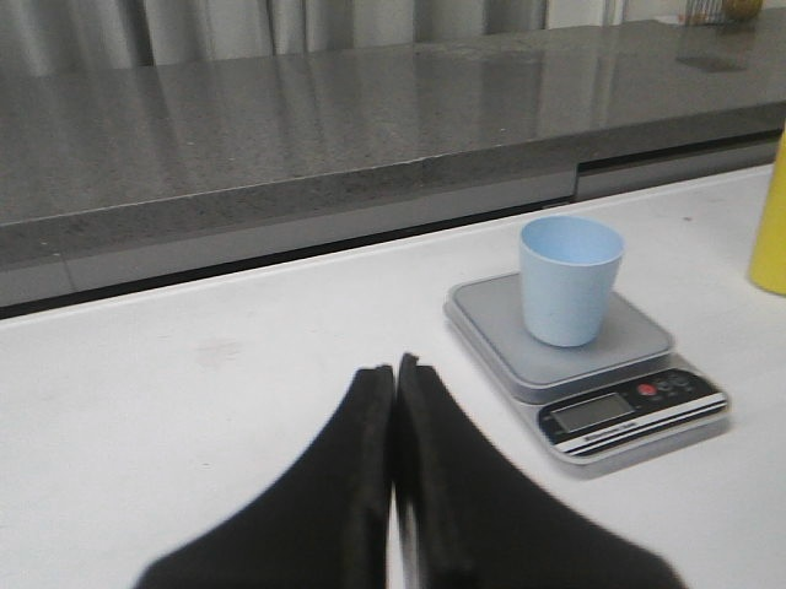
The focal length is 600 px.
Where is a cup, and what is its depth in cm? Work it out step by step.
Position in the image: (568, 280)
Opposite edges: (572, 216), (572, 346)
Size in pixels = 346 - 216 = 130 px
True size ~ 10.2 cm
Distance from the camera = focal length * true size / size in pixels = 600 * 10.2 / 130 = 47.1 cm
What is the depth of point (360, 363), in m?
0.512
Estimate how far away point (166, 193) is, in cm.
58.4
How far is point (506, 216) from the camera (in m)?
0.750
